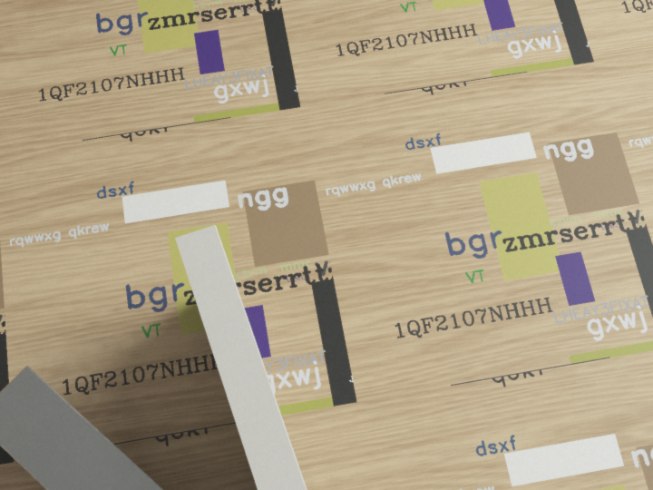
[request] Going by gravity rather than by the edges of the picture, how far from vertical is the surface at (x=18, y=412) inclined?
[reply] 90 degrees.
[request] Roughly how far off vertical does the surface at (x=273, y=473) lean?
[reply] 90 degrees.
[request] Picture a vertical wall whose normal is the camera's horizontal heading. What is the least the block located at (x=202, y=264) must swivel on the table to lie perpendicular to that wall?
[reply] 20 degrees.
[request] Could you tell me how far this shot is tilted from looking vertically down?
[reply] 22 degrees.
